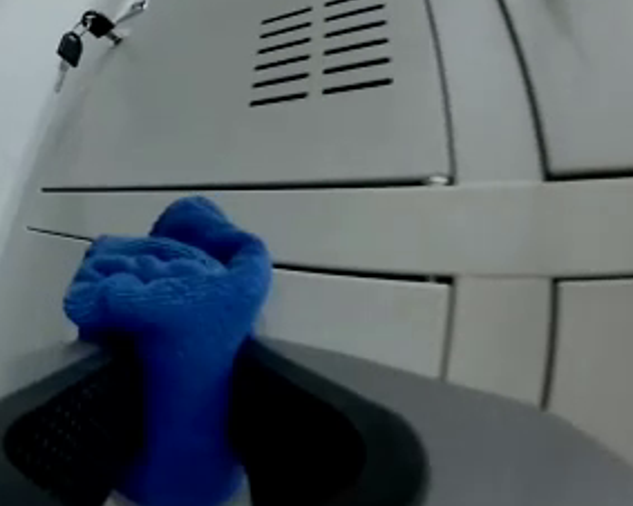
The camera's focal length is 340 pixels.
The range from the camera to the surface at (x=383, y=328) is 12 cm.
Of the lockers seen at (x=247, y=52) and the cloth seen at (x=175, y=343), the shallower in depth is the cloth.
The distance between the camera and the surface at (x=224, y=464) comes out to 11 cm.
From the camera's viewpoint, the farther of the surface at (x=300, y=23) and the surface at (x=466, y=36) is the surface at (x=300, y=23).
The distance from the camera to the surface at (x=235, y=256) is 11 cm.
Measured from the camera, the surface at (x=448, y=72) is 13 cm away.
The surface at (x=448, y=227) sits 12 cm from the camera.
